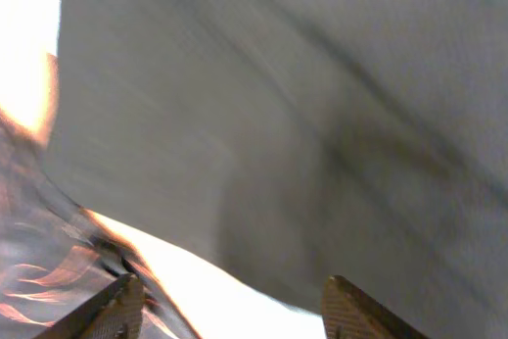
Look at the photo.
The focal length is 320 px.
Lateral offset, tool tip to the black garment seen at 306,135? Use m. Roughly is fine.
Estimate: 0.03 m to the right.

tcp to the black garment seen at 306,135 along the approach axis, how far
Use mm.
Approximately 55 mm.

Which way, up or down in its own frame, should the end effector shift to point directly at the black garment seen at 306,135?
You'd move up.

